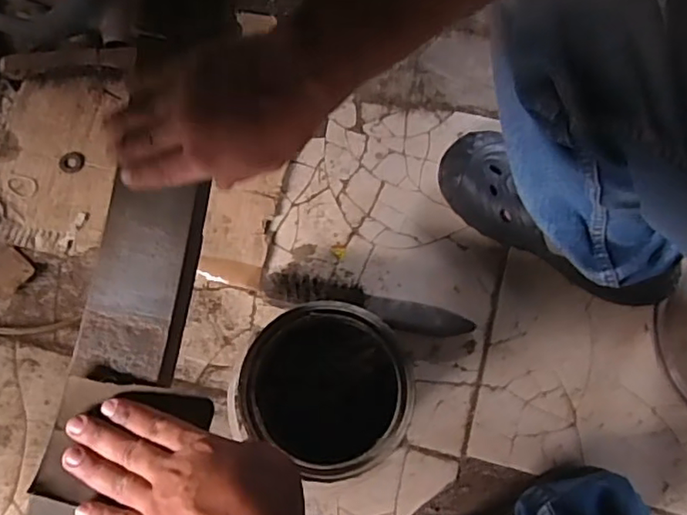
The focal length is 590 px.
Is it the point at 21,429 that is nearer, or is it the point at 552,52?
the point at 552,52

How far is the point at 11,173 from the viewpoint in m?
0.690

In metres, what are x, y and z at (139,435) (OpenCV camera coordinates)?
(-0.133, 0.116, 0.384)

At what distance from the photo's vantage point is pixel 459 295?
67.6cm

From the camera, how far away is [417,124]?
74.0cm

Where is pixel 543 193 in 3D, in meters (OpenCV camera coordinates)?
(0.188, -0.060, 0.557)

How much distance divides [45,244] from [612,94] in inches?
23.83

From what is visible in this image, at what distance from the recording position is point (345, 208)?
27.88 inches

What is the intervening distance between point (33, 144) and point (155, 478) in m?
0.502

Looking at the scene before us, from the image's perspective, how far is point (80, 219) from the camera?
2.237 feet

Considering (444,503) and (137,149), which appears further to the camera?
(444,503)

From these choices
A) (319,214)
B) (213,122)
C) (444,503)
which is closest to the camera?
(213,122)

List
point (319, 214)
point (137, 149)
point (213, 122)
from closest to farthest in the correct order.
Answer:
point (213, 122)
point (137, 149)
point (319, 214)

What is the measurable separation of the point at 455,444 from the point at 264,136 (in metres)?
0.439

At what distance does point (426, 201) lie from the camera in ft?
2.313

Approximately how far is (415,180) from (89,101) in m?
0.413

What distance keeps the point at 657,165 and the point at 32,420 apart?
2.135 feet

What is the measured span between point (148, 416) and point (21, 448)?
34.9cm

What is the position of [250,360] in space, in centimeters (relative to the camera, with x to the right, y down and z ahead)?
(-8.1, 9.0, 51.7)

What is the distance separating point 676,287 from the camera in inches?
24.69

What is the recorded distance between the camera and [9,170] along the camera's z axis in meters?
0.691

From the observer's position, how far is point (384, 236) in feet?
2.279

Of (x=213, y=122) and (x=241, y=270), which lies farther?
(x=241, y=270)
